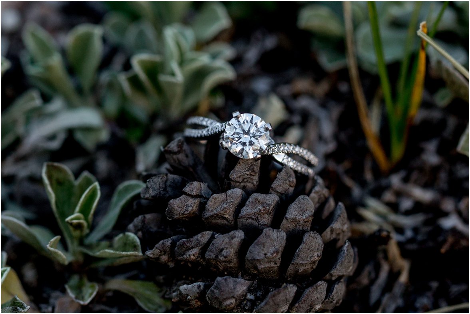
### Hey, how wide's the fuzzy green leaf at pixel (60,194) (millimetres)? Use a full sentence.
To grasp the fuzzy green leaf at pixel (60,194), the gripper must open about 4mm.

### Measure longest side of the fuzzy green leaf at pixel (60,194). I need it in millimetres. Use a full sentence.
The length of the fuzzy green leaf at pixel (60,194) is about 14mm.

### The diamond engagement ring at pixel (251,140), length end to end (millimetres)? Use a full sentence.
Along its longest axis, the diamond engagement ring at pixel (251,140) measures 20mm.

